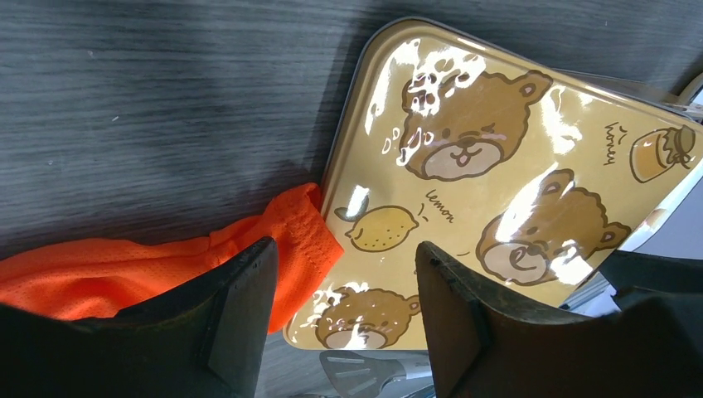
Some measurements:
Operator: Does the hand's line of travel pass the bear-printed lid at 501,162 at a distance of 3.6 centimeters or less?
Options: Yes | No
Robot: No
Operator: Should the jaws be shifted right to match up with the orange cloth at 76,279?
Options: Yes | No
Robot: No
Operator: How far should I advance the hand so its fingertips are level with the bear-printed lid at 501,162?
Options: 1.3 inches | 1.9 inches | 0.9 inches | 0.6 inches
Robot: 1.3 inches
